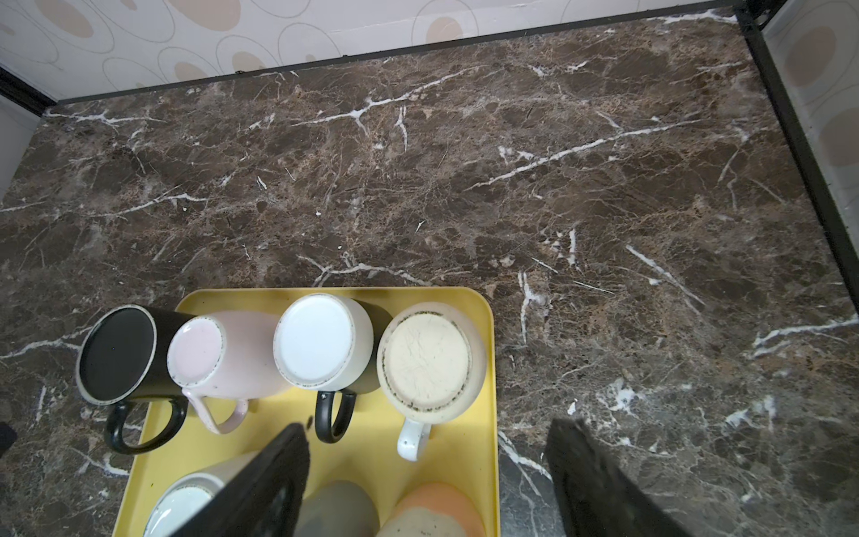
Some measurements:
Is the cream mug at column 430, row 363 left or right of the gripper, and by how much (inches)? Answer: About 0.1 inches to the right, I think.
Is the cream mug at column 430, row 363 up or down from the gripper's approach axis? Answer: Move down.
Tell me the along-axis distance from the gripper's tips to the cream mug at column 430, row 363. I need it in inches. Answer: It's 4.1 inches.
